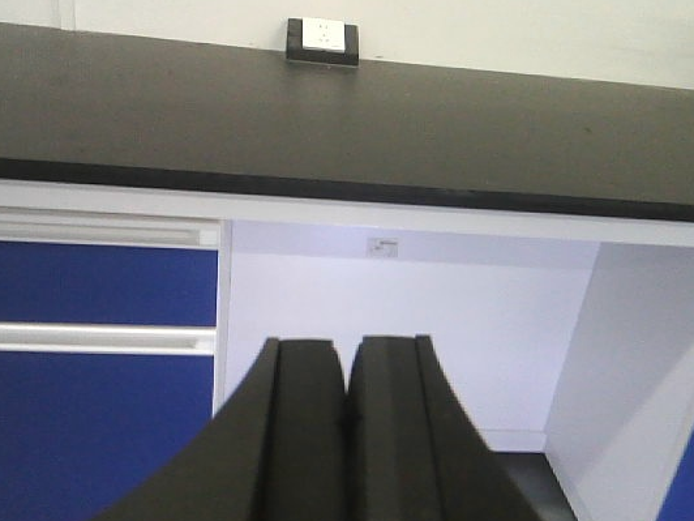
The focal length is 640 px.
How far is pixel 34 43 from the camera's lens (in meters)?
1.112

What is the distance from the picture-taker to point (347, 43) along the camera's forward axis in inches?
50.17

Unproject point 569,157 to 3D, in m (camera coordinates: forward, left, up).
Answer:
(0.876, -0.304, 0.141)

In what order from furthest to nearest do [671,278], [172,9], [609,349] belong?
[172,9]
[609,349]
[671,278]

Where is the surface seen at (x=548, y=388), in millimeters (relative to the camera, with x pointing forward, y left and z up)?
(1379, -423, -267)

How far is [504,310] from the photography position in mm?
1270

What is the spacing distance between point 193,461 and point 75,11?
4.500 ft

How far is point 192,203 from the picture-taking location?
71.6 cm

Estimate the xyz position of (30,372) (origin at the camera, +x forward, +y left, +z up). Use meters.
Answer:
(0.810, 0.388, -0.137)

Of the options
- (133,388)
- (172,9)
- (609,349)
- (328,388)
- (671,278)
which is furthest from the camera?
(172,9)

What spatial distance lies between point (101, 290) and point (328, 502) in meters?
0.750

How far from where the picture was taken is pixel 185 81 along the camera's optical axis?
1006 mm

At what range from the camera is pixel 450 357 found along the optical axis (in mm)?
1315

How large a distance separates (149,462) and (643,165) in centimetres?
78.1

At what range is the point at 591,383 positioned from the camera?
1234 millimetres

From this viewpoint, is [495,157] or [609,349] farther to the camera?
[609,349]

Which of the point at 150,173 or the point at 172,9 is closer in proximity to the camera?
the point at 150,173

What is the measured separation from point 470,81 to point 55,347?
0.890 metres

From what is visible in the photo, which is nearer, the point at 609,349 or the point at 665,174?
the point at 665,174

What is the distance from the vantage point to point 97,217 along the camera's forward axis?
0.731m

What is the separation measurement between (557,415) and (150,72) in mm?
1038

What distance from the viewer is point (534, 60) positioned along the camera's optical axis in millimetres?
1405

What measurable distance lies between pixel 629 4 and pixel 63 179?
48.53 inches
